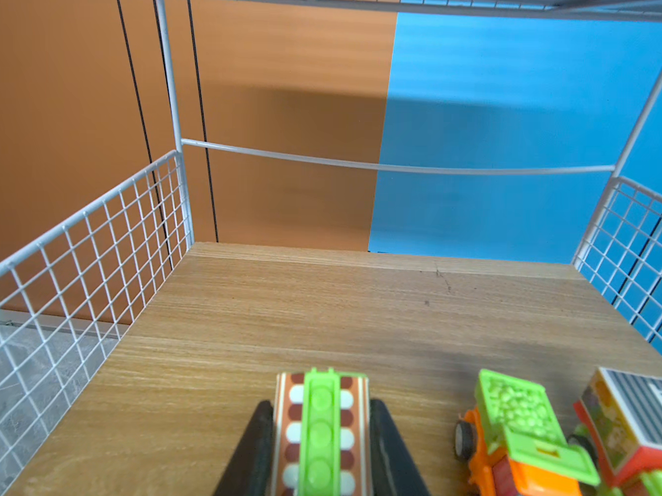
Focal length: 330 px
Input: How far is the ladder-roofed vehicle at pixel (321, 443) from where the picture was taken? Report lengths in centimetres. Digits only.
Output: 8.6
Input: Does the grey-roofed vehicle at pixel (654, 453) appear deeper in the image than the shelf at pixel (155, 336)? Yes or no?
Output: no
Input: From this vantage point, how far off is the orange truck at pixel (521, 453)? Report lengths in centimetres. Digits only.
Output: 10.6
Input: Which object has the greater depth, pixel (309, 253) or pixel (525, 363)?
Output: pixel (309, 253)
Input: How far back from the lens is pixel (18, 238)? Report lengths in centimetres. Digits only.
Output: 47.3
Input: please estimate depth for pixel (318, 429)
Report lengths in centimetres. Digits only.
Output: 8.8
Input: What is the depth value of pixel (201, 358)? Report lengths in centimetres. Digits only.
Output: 17.2
